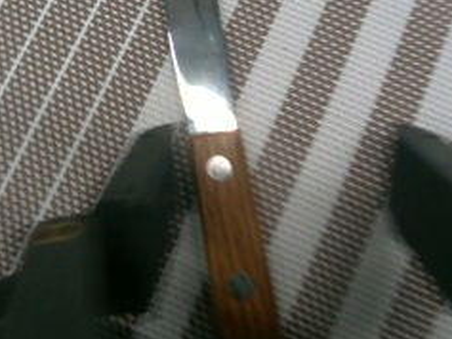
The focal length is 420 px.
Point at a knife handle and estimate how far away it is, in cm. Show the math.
Pixel: (233, 239)
Opposite edges: (207, 252), (262, 241)
Apparent size = √((262 - 207)² + (252 - 241)²) = 56 px
Physical size ≈ 1.1 cm
Distance from the camera = focal length · physical size / apparent size = 420 · 1.1 / 56 = 8.3 cm
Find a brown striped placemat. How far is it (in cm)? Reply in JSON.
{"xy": [8, 75], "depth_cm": 11.3}
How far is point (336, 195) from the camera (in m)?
0.11
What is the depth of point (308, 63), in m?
0.11
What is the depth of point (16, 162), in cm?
10.9
